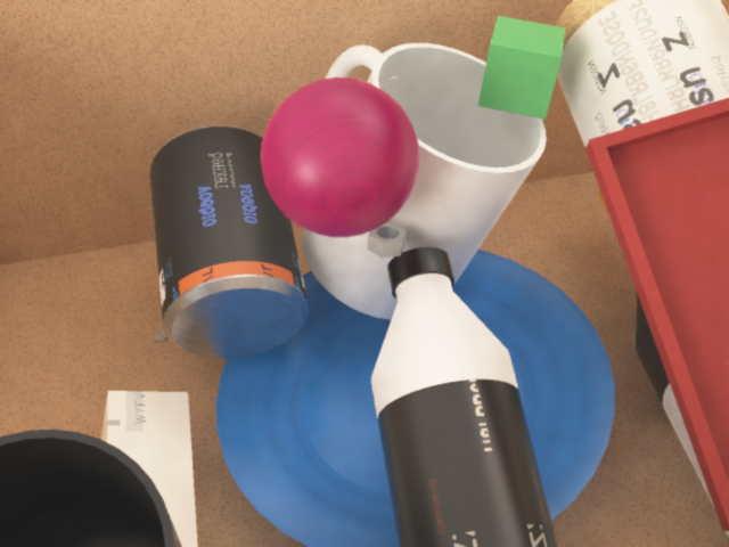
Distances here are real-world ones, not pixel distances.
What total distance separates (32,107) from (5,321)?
0.138m

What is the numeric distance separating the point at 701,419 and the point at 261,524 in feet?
0.767

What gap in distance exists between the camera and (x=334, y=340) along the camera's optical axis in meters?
0.490

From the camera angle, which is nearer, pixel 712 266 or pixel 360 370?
pixel 712 266

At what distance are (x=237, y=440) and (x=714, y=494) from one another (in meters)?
0.230

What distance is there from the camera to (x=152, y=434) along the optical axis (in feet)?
1.389

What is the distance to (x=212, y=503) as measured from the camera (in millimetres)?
451

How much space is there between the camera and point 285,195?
34.7cm

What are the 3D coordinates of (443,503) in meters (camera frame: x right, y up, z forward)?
(0.030, -0.087, 0.329)

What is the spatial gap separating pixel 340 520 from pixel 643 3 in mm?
278

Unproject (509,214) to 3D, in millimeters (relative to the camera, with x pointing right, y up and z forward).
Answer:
(99, 40, 588)

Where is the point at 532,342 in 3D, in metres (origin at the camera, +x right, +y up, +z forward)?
(0.091, -0.037, 0.468)

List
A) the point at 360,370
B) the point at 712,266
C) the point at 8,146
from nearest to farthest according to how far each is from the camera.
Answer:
the point at 712,266, the point at 360,370, the point at 8,146

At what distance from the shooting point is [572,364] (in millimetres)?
450

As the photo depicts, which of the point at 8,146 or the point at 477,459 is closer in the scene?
the point at 477,459

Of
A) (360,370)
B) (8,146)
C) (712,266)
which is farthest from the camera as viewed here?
(8,146)

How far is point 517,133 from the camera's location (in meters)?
0.440

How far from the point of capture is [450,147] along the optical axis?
18.80 inches

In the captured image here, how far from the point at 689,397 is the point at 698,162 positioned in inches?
3.52

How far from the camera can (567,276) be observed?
54.9cm

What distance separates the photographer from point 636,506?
1.449 ft

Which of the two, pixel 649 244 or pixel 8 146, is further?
pixel 8 146

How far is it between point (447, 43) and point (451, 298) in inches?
7.65
